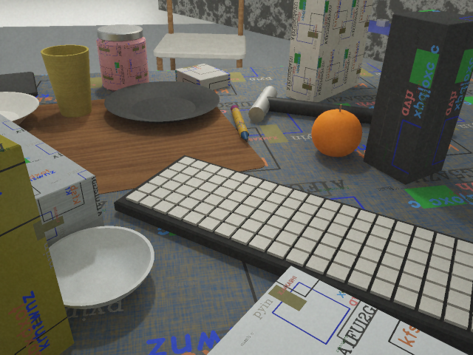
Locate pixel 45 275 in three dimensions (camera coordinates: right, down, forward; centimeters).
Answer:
(-12.5, 6.4, 27.1)

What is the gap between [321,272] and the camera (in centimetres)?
36.1

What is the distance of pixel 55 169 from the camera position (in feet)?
1.310

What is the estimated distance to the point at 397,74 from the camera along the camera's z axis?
49.2cm

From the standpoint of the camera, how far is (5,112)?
684 mm

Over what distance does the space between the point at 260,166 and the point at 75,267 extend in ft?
0.879

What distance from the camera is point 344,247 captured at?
1.278 feet

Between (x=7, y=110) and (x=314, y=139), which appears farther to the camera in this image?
(x=7, y=110)

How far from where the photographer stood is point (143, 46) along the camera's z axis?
0.774m

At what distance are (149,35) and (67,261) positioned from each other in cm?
424.0

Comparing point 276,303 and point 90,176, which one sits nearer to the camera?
point 276,303

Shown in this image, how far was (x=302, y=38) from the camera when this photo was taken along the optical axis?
0.720 meters

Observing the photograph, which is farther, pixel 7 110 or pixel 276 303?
pixel 7 110

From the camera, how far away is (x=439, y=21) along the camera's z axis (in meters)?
0.437

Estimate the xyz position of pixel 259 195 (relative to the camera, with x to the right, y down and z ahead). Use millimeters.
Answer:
(25, 20, 462)

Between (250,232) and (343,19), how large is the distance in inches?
19.34

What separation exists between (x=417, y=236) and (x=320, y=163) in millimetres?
187
